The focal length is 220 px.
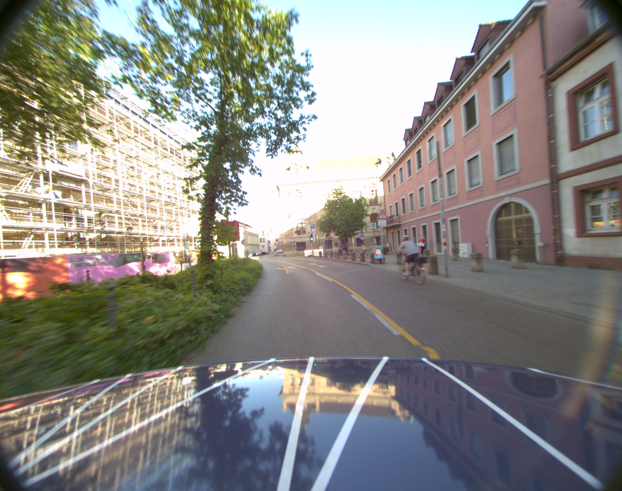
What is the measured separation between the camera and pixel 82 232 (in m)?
17.7

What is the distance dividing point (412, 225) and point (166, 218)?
28195mm

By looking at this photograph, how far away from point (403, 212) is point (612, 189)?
62.0ft

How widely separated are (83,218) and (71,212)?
1141 millimetres

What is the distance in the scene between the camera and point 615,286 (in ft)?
20.7

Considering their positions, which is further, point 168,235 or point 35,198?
point 168,235

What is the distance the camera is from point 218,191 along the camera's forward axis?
18.8 feet

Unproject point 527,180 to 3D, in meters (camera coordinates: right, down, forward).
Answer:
(10.07, -3.14, 10.24)

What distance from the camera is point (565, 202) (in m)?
8.68

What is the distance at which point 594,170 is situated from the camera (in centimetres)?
761

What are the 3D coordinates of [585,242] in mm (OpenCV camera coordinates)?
(10173, -212, 8121)

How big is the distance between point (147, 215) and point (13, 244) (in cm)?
951

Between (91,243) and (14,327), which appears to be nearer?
(14,327)

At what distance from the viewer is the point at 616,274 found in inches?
285

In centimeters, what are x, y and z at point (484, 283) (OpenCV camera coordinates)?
(624, 127, 790)

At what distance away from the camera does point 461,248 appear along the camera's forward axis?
15.0 meters

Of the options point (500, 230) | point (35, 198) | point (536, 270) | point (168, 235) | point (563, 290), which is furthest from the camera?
point (168, 235)

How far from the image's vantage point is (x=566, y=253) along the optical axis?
28.9 feet

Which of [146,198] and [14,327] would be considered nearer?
[14,327]

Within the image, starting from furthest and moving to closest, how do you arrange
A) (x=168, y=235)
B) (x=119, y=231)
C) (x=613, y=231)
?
1. (x=168, y=235)
2. (x=119, y=231)
3. (x=613, y=231)

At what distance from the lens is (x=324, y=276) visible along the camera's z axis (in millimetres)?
12011

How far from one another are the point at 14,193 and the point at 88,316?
16.6 metres

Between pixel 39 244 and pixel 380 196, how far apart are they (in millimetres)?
45263
